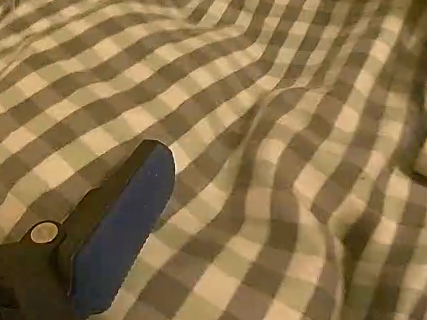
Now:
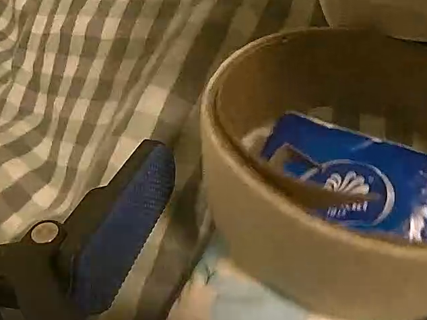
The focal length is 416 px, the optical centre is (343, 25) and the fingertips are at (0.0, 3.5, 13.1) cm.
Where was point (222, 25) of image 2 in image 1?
out of view
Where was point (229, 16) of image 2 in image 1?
out of view
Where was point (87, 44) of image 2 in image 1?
out of view
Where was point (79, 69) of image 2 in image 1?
[293, 0]
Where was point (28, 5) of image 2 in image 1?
out of view
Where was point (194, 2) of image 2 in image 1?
out of view
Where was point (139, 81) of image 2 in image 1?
[363, 15]
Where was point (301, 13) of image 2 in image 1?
out of view
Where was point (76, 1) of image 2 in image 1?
out of view
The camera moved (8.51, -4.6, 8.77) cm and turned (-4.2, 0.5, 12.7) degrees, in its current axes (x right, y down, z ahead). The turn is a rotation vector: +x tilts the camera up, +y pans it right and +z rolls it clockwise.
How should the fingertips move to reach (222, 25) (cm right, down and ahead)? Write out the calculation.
Match in image 1: out of view, so can't triangulate
Estimated depth ~ 15.4 cm
Right of the camera = (x - centre x) * depth / focal length = (222 - 343) * 15.4 / 416 = -4.5 cm
Down from the camera = (y - centre y) * depth / focal length = (25 - 25) * 15.4 / 416 = 0.0 cm
From the fingertips = (right, down, depth) - fingertips = (-4.5, 0.0, 15.4) - (0.0, 3.5, 13.1) = (-4.5, -3.5, 2.3) cm
Between the fingers? no
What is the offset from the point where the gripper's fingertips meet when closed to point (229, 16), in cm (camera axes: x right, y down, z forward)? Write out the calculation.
Match in image 1: out of view, so can't triangulate
Estimated depth ~ 15.7 cm
Right of the camera = (x - centre x) * depth / focal length = (229 - 343) * 15.7 / 416 = -4.3 cm
Down from the camera = (y - centre y) * depth / focal length = (16 - 25) * 15.7 / 416 = -0.3 cm
From the fingertips = (right, down, depth) - fingertips = (-4.3, -0.3, 15.7) - (0.0, 3.5, 13.1) = (-4.3, -3.8, 2.6) cm
Between the fingers? no
